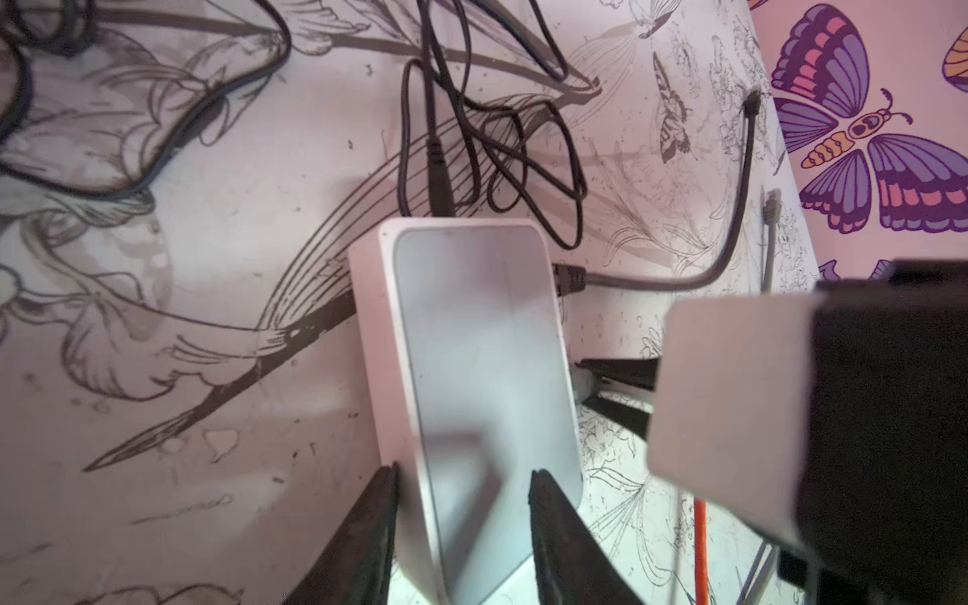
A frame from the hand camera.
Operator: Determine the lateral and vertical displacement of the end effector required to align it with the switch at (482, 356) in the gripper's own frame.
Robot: right 0.2 inches and up 1.1 inches
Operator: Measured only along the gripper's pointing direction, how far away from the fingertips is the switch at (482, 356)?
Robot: 0.9 inches
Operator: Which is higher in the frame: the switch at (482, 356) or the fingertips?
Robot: the switch at (482, 356)
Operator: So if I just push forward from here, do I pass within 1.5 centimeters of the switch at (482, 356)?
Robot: no
